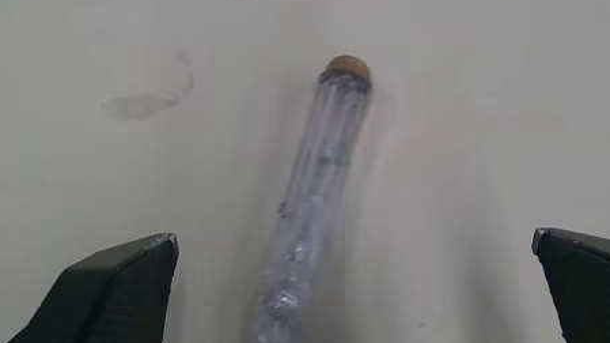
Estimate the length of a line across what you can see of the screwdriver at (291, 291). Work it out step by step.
True span ≈ 1.2 cm
Endpoints: (262, 282), (310, 297)
Apparent span = √((310 − 262)² + (297 − 282)²) = 50 px
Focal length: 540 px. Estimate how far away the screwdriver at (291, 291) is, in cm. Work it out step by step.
Distance from the camera = focal length × true span / apparent span = 540 × 1.2 / 50 = 13.0 cm
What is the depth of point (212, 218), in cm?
13.0
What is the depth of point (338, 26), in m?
0.15
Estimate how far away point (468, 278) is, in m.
0.12
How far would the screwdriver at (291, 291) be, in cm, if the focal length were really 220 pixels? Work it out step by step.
Distance from the camera = focal length × true span / apparent span = 220 × 1.2 / 50 = 5.3 cm
